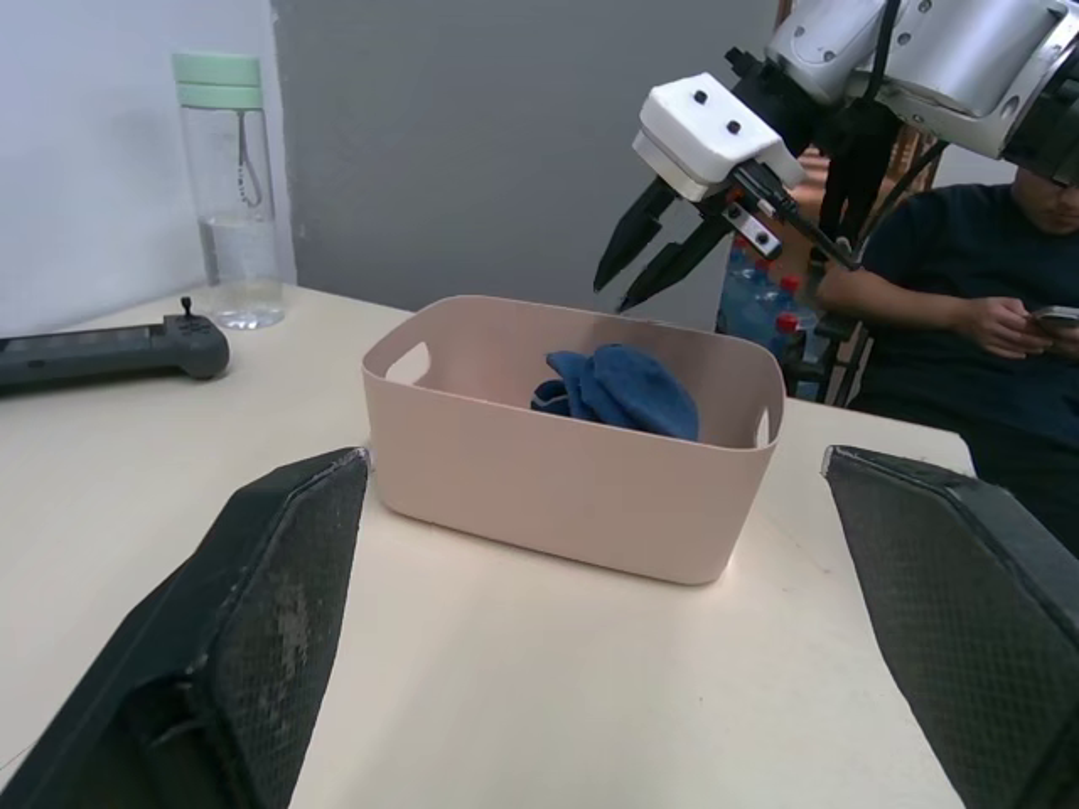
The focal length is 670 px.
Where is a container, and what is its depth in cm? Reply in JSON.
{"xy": [643, 504], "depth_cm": 33.9}
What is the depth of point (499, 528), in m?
0.377
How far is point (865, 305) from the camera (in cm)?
112.3
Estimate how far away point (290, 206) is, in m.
0.853
